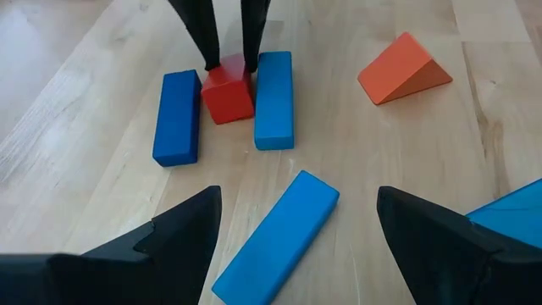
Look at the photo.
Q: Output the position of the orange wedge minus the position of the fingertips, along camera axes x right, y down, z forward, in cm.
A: (7.5, -7.3, 6.4)
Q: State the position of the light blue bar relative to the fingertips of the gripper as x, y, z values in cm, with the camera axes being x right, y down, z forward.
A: (-0.9, 2.0, 2.6)
